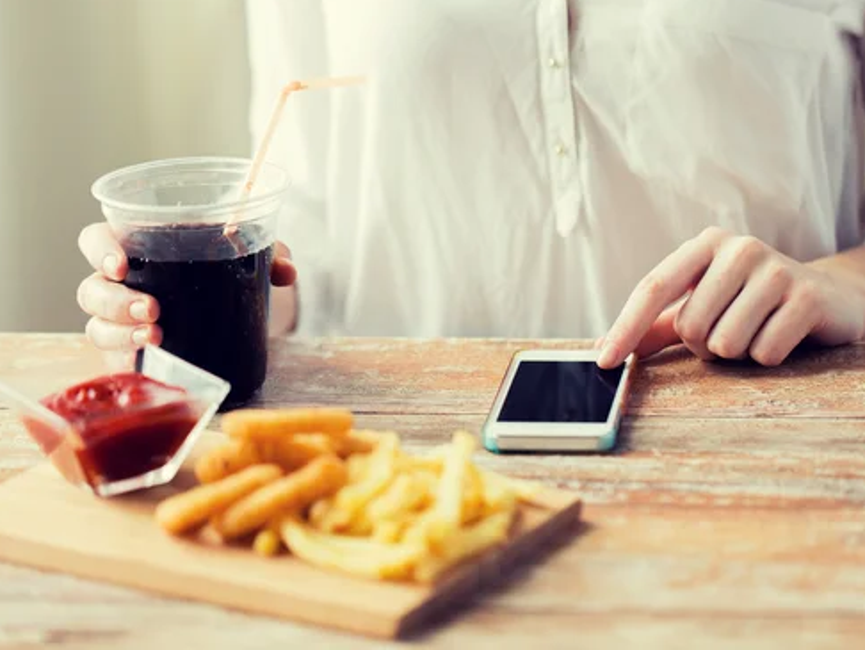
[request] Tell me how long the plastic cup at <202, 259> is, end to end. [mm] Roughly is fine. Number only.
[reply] 114
